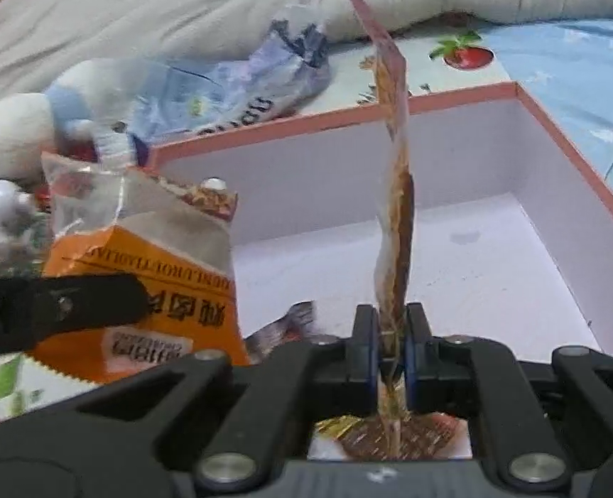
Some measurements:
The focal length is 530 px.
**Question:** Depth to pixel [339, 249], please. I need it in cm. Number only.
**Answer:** 45.9

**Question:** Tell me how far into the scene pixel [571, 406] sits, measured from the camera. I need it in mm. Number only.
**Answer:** 77

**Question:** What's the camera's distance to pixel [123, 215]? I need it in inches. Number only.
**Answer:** 7.6

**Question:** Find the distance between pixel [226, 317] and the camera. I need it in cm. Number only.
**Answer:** 22.3

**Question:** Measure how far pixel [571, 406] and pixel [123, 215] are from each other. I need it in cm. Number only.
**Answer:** 16.6

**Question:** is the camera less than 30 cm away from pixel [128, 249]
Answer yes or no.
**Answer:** Yes

